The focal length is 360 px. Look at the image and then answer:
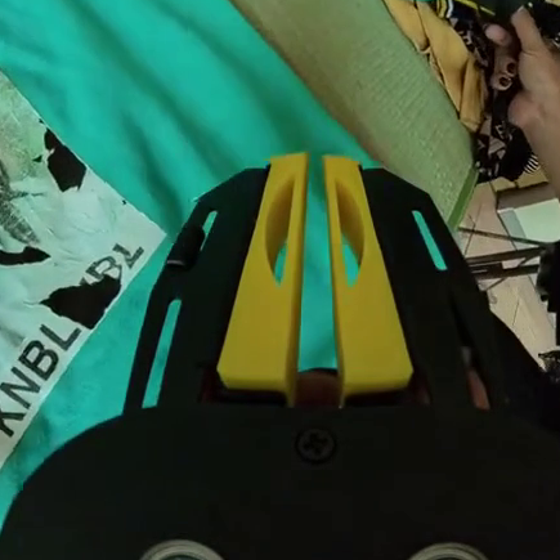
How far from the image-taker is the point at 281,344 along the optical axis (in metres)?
0.074

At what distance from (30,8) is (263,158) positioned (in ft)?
0.640

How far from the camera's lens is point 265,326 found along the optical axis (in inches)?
3.02

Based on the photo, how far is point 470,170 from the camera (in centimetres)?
43.0

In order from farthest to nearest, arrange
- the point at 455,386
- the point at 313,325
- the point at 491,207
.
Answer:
the point at 491,207 → the point at 313,325 → the point at 455,386

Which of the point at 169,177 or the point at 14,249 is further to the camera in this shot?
the point at 169,177

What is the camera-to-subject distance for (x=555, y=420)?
35.9 centimetres

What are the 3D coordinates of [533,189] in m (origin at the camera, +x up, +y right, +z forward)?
(0.390, 1.307, 1.538)

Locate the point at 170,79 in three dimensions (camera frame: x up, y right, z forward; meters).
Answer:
(0.130, -0.078, 0.212)

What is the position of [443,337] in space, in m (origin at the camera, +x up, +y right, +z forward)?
(-0.013, 0.033, 0.072)

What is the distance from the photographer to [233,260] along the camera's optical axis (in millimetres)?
88

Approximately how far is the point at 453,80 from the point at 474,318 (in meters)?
0.483

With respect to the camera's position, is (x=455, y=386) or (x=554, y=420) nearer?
(x=455, y=386)

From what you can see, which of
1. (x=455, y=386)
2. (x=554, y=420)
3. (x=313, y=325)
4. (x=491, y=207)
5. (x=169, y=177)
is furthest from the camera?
(x=491, y=207)

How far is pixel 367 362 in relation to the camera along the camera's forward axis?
0.231 ft

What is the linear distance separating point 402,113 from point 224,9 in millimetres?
232

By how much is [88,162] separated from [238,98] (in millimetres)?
115

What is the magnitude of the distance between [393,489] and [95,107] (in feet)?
0.766

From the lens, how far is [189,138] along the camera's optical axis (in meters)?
0.221

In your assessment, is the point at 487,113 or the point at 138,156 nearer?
the point at 138,156

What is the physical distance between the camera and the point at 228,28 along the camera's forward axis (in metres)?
0.231

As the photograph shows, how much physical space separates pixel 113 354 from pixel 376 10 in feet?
1.525

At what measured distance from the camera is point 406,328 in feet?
0.244
